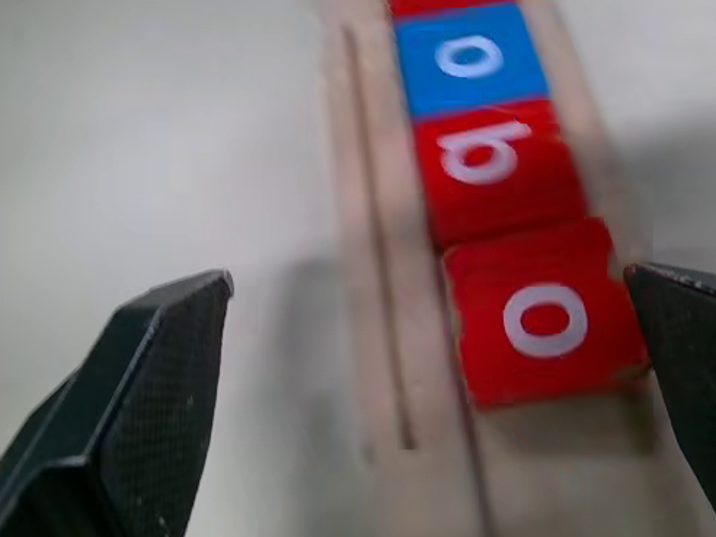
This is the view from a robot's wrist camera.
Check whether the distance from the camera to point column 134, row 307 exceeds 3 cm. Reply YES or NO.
YES
